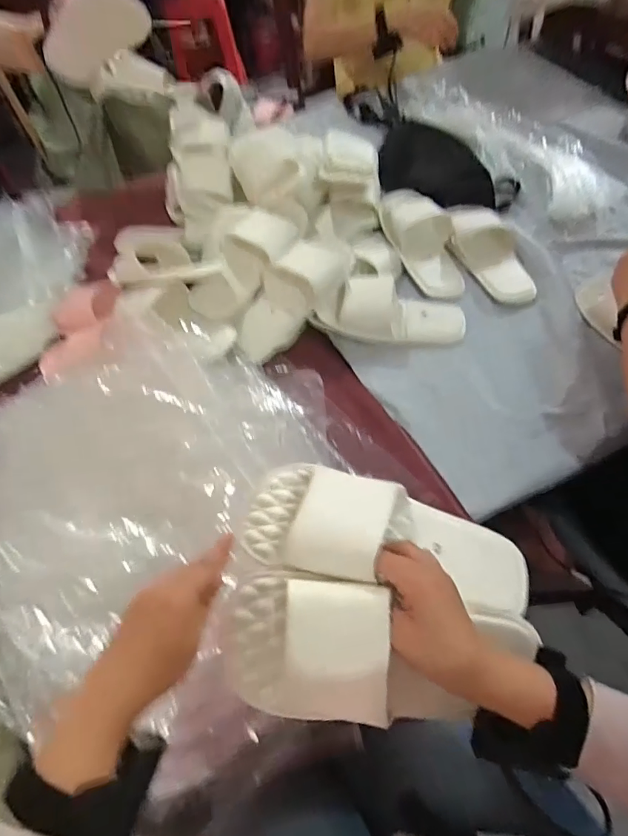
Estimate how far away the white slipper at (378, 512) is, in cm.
43.5
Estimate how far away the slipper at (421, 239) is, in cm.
77.8
